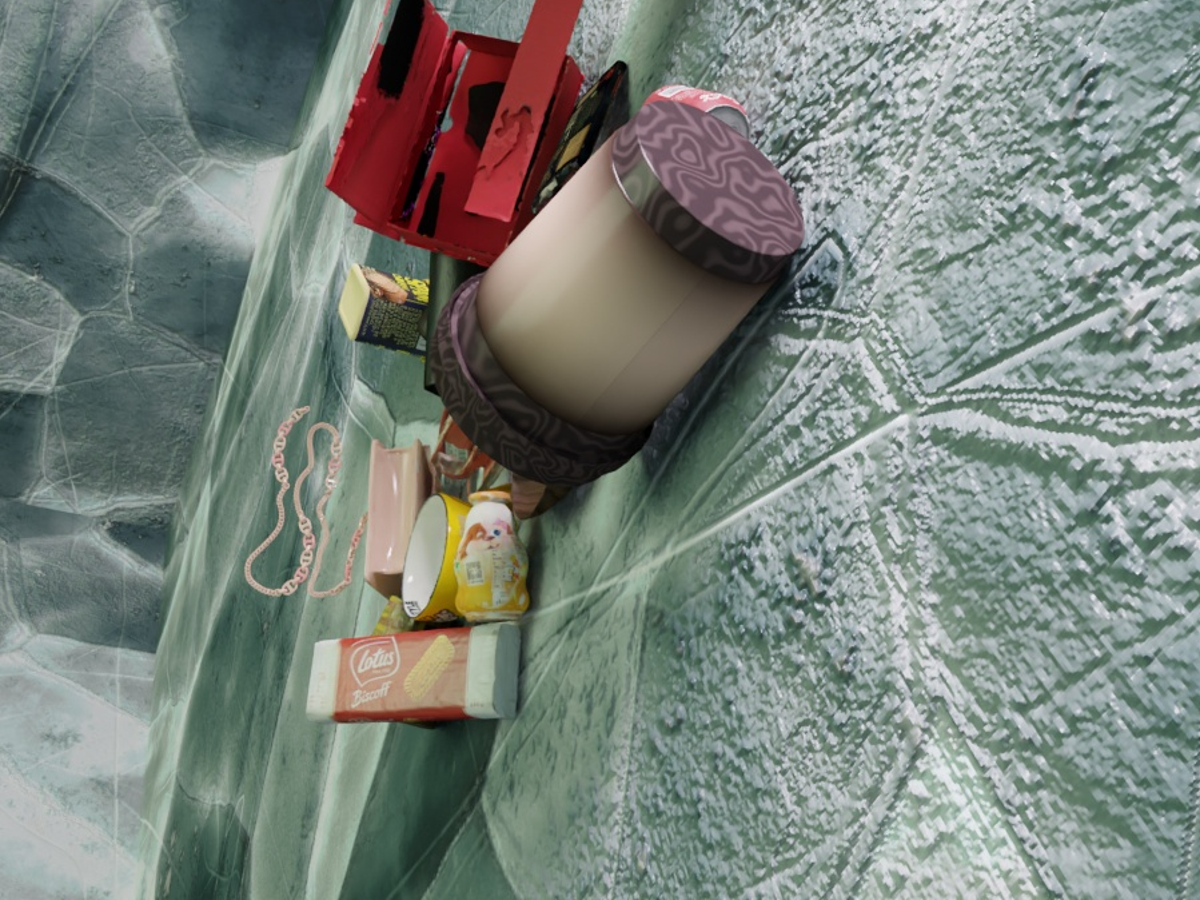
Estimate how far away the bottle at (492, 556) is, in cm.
103.4
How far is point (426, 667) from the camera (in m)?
1.052
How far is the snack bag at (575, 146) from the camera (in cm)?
107.4
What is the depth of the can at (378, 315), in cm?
148.5
